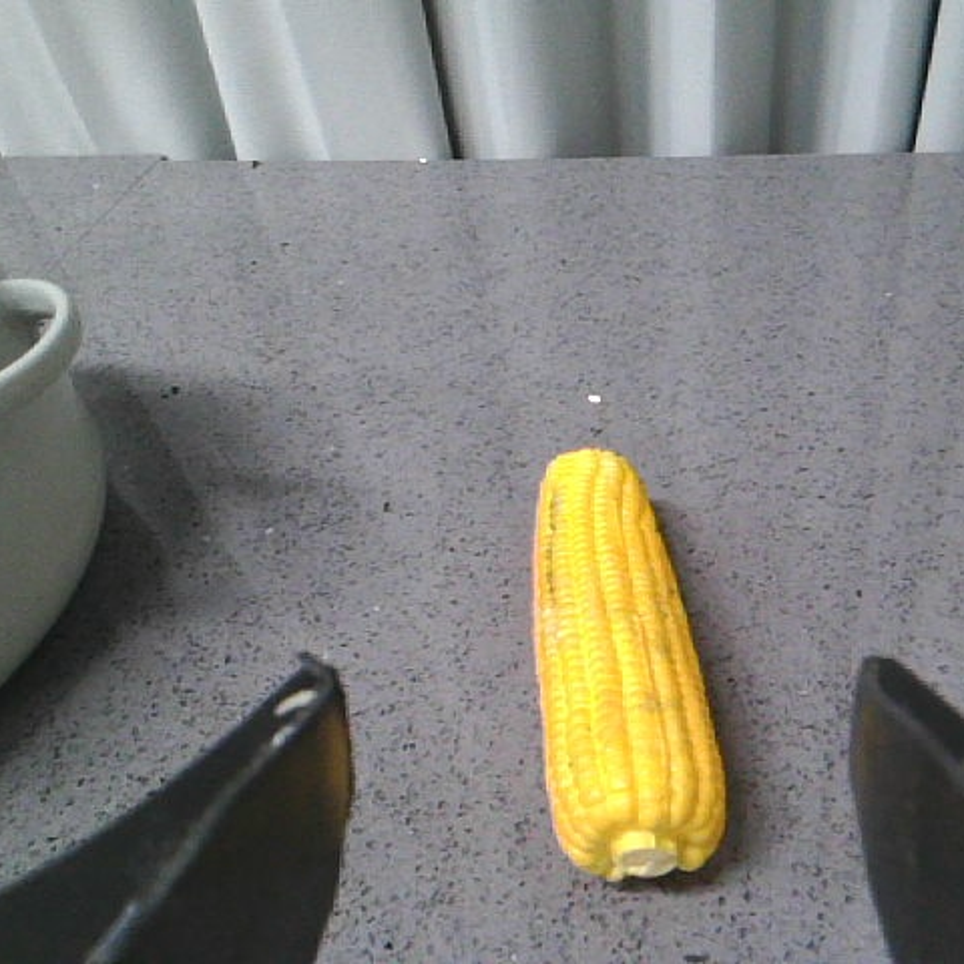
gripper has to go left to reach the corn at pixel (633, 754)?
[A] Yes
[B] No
[B] No
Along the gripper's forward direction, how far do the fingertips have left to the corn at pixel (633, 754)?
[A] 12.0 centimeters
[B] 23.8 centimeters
[A] 12.0 centimeters
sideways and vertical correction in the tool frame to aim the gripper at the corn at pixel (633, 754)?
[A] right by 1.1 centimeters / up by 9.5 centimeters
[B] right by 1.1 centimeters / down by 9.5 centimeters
[B] right by 1.1 centimeters / down by 9.5 centimeters
